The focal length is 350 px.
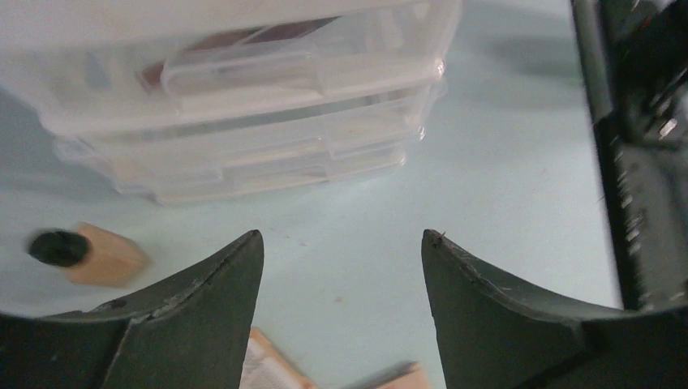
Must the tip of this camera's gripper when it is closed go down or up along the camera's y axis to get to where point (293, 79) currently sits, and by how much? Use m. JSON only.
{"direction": "up", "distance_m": 0.085}

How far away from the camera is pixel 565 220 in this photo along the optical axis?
1.074 ft

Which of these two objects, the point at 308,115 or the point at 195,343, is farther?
the point at 308,115

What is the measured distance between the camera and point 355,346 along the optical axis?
11.32 inches

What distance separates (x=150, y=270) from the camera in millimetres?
302

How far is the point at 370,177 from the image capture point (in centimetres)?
33.5

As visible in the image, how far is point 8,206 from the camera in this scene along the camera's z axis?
1.042 ft

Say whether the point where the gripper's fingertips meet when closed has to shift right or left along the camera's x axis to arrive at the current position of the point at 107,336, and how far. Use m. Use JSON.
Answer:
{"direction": "left", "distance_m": 0.035}

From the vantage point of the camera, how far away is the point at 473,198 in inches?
13.03

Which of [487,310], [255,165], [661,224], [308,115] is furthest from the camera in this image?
[661,224]

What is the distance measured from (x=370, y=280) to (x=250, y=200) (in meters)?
0.132

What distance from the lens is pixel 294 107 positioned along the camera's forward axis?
208 millimetres

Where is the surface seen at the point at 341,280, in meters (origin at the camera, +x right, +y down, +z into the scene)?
(-0.003, 0.074, 0.304)

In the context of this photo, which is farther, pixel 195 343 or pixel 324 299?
pixel 324 299

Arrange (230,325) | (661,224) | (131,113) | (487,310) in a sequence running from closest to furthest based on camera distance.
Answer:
(487,310), (230,325), (131,113), (661,224)

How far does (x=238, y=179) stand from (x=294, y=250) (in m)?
0.080

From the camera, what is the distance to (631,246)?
320mm

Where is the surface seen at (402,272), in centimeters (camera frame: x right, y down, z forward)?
(5.0, 6.8, 30.7)

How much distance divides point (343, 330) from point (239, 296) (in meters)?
0.195

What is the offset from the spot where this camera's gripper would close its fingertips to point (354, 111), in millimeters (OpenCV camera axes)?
(7, -76, 89)

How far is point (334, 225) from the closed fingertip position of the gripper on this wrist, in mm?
170

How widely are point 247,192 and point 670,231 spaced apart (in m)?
0.398

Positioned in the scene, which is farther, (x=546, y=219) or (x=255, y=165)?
(x=546, y=219)

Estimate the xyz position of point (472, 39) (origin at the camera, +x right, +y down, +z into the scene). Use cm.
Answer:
(14.3, -17.7, 39.1)

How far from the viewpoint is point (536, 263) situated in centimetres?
31.3

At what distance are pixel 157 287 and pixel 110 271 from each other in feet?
0.709

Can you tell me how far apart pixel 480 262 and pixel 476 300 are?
0.020 meters
